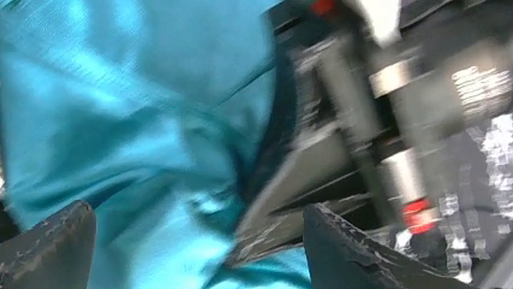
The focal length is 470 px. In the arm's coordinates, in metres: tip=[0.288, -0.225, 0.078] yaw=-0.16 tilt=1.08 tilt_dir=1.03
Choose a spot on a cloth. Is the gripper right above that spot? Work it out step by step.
Cloth: pixel (130, 36)
Where the gripper would land: (119, 212)
Offset right in the image: about 0.007 m
Offset up in the image: about 0.081 m
Image right, in the arm's axes = (cos(yaw), sin(yaw)) = (cos(-0.16), sin(-0.16)) = (0.987, -0.159)
Image up, in the arm's axes = (-sin(yaw), cos(yaw)) = (0.159, 0.987)
Move = offset right * image right + offset up * image up = 0.007 * (0.987, -0.159) + 0.081 * (0.159, 0.987) = (0.020, 0.079) m
Goal = tip + move = (0.288, -0.225) + (0.020, 0.079) = (0.308, -0.146) m
Length of the move = sqrt(0.020^2 + 0.079^2) = 0.081 m
Lined up (within 0.02 m)? 0.081 >= 0.02, so no
